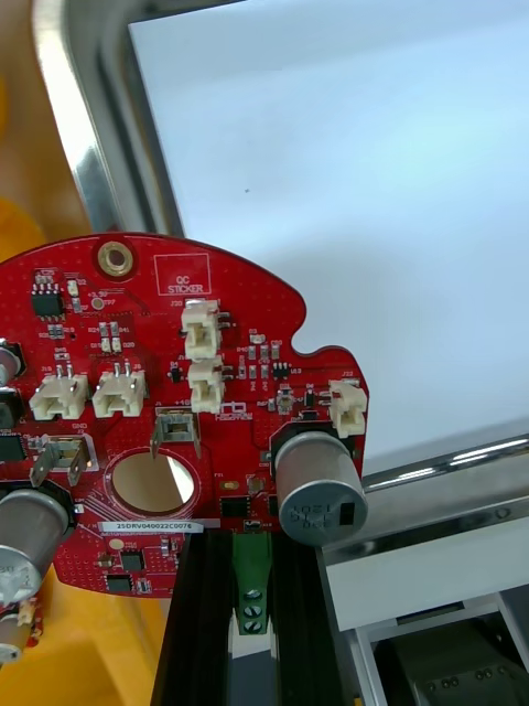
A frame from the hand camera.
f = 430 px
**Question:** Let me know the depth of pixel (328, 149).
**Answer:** 170 mm

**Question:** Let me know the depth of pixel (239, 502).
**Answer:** 103 mm

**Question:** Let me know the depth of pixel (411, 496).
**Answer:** 213 mm

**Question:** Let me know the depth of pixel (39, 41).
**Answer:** 129 mm

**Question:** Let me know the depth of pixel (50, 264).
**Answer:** 83 mm

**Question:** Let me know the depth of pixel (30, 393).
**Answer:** 94 mm

